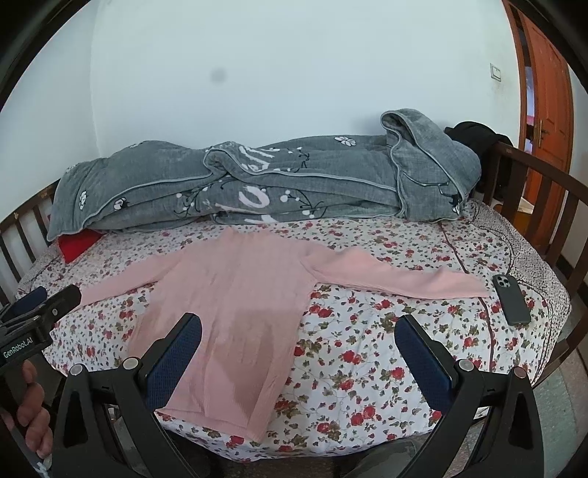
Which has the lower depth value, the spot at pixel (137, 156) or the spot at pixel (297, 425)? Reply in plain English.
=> The spot at pixel (297, 425) is in front.
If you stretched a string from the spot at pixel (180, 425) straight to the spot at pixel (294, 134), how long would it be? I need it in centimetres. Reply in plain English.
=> 101.6 centimeters or so.
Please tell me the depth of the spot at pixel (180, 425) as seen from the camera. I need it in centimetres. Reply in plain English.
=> That's 24.2 centimeters.
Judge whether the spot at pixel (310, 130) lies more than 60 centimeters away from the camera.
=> yes
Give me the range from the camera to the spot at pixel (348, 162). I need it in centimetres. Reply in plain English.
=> The camera is 66.9 centimeters from the spot at pixel (348, 162).
